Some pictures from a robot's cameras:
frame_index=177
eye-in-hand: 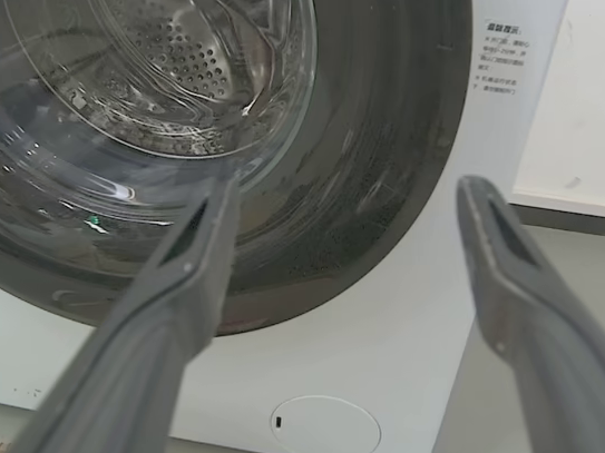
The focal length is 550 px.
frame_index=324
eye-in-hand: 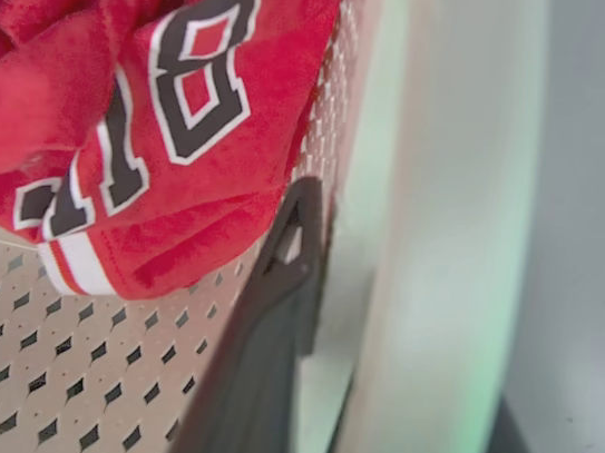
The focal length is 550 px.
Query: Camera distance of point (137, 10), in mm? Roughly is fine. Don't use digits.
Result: one hundred thirty-six millimetres
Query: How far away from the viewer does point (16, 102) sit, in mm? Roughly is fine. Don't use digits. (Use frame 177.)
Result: four hundred sixty-six millimetres
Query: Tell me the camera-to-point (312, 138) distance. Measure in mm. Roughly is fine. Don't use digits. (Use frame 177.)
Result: three hundred eighty-seven millimetres
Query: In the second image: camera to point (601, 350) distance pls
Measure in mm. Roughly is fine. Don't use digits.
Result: two hundred seventy-nine millimetres
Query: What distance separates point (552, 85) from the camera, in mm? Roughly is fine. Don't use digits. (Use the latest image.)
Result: two hundred twenty-three millimetres
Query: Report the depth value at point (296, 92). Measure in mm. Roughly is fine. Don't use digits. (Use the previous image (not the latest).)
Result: three hundred eighty-six millimetres
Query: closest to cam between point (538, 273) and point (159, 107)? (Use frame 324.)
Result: point (159, 107)
